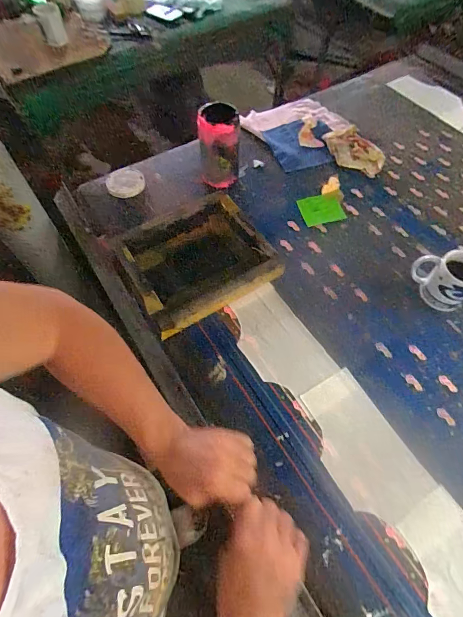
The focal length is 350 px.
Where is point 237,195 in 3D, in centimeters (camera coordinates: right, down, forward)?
(1.6, -29.0, 90.3)

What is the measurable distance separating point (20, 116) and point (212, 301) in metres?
1.25

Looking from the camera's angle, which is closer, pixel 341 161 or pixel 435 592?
pixel 435 592

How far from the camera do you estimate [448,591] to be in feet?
1.62

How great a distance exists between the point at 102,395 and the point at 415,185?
0.92 meters

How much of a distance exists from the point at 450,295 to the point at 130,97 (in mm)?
1420

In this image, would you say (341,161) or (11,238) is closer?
(11,238)

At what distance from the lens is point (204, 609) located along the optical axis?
1.29 meters

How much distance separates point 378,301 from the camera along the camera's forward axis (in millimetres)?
737

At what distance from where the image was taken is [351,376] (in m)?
0.64

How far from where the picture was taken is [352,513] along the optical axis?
0.54 meters

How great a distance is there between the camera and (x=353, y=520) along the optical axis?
0.54 m

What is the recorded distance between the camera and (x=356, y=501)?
1.797ft

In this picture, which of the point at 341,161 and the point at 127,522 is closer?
the point at 127,522

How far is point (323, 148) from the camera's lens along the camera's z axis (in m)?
0.99

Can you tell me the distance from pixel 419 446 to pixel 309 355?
23.2cm

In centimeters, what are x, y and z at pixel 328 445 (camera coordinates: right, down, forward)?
(16.3, 23.0, 58.9)

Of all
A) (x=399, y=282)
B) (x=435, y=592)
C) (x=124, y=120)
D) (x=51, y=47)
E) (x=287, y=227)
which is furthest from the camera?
(x=124, y=120)

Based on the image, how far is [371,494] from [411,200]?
70.2cm

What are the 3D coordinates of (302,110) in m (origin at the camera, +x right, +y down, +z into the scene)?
(0.216, -0.607, 1.071)

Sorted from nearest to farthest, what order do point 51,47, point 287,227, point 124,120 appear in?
point 287,227 → point 51,47 → point 124,120

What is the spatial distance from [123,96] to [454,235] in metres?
1.34

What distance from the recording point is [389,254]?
2.616 feet
